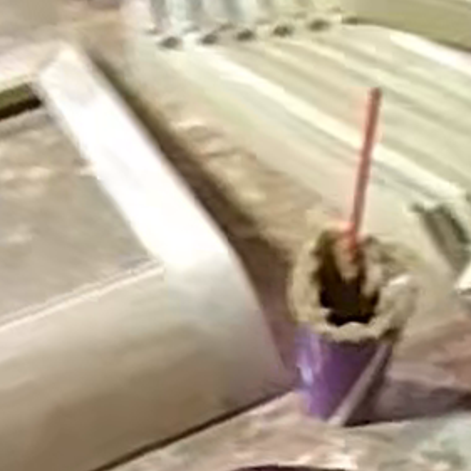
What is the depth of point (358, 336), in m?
0.893
